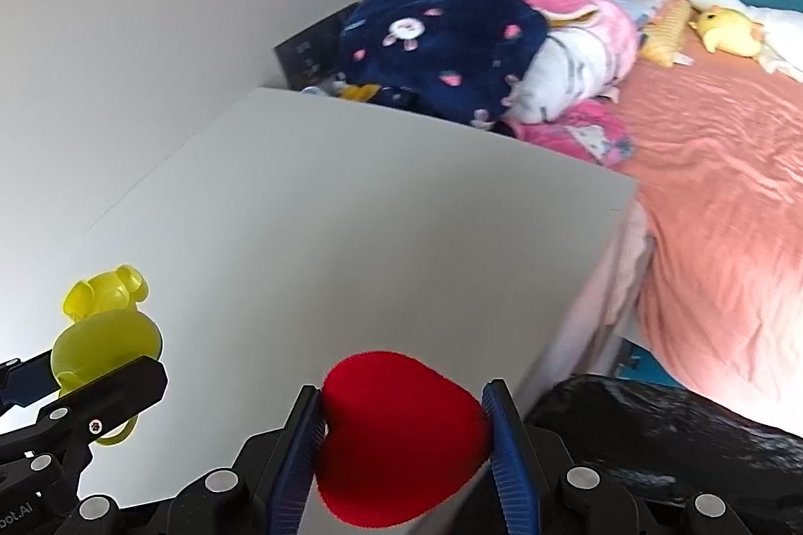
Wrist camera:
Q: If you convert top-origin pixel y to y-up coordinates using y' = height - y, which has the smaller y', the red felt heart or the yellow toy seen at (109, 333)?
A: The red felt heart.
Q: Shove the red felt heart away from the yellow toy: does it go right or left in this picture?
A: Right.
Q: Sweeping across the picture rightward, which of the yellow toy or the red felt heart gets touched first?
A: The yellow toy.
